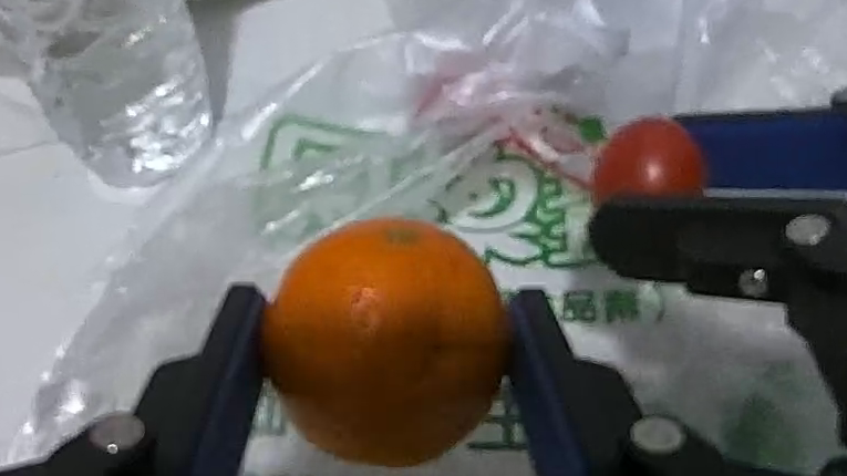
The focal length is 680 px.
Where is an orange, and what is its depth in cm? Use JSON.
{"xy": [383, 323], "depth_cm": 9.9}
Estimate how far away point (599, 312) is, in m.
0.196
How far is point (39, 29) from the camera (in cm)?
20.3
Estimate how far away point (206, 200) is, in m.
0.194
